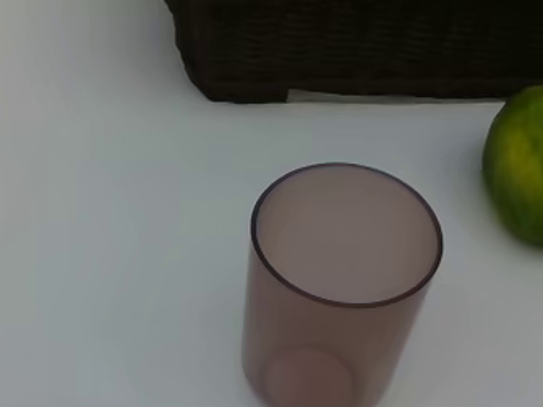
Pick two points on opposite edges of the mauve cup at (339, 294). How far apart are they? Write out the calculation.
Actual span ≈ 6.2 cm
Edges: (247, 288), (421, 300)
Span in the image = sqrt((421 - 247)^2 + (300 - 288)^2) = 174 px
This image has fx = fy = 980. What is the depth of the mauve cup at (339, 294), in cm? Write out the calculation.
Distance from the camera = focal length * actual span / span in the image = 980 * 6.2 / 174 = 34.9 cm
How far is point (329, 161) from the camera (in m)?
0.506
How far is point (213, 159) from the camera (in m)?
0.505
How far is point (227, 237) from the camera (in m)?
0.472
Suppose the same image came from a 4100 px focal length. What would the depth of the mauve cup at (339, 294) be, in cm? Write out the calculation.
Distance from the camera = focal length * actual span / span in the image = 4100 * 6.2 / 174 = 146.1 cm
